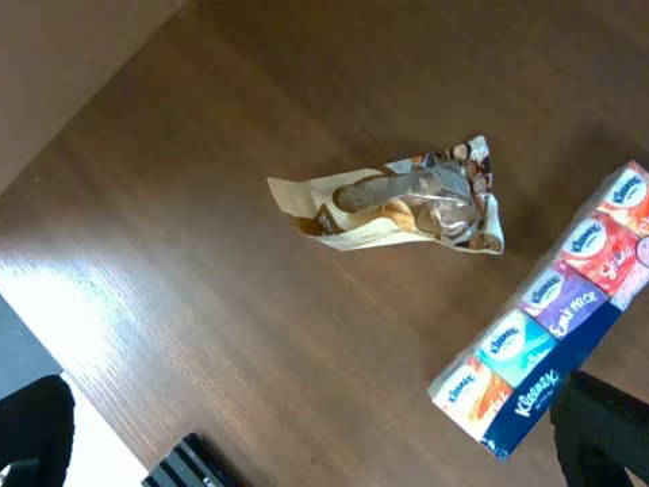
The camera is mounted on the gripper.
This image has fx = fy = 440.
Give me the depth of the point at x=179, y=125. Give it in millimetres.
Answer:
494 mm
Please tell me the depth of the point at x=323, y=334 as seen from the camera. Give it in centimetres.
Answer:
43.8 cm
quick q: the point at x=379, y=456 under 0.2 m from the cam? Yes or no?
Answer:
no
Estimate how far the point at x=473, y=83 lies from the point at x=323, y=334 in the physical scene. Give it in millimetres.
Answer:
302 mm
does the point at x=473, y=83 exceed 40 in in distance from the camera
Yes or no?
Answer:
no
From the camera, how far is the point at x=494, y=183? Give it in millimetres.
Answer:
435 mm
